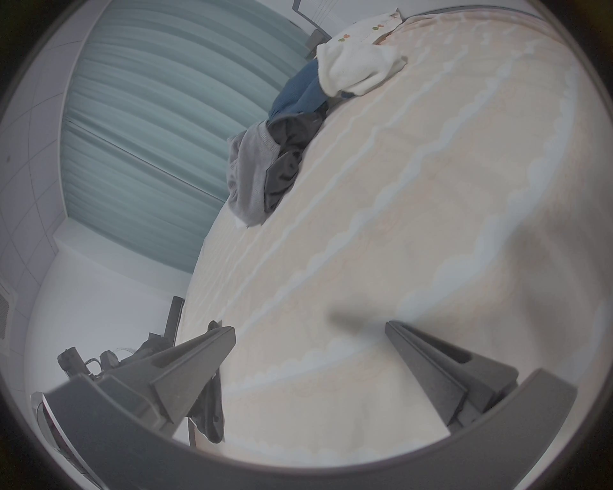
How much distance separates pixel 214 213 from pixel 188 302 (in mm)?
1157

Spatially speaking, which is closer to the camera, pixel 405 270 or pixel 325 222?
pixel 405 270

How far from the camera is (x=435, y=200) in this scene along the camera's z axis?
0.286 feet

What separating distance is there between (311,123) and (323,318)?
0.322 m

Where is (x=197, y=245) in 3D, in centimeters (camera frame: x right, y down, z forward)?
(-151.8, 0.5, 204.7)

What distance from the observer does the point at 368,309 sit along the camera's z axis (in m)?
0.098

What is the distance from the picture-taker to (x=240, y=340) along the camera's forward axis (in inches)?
8.22

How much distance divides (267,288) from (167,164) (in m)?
1.872

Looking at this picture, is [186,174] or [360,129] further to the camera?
[186,174]

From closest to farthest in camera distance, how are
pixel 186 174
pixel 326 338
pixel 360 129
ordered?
pixel 326 338 < pixel 360 129 < pixel 186 174

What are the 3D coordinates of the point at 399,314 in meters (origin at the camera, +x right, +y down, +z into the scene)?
(0.052, 0.039, 0.082)

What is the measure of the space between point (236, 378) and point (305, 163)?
1.153 ft

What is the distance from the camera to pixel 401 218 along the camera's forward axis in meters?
0.103

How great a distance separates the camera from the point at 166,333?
1.703 m

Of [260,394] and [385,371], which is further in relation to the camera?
[260,394]

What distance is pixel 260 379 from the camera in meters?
0.145

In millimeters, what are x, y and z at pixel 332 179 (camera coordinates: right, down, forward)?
(30, -77, 185)

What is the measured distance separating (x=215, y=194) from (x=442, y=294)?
6.308ft

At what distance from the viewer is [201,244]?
204.9 centimetres

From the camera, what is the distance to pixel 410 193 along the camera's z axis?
10.3cm

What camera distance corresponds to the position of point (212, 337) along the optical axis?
0.227ft

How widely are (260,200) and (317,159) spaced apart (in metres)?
0.115

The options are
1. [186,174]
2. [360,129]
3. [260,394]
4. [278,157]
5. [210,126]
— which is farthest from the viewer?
[186,174]
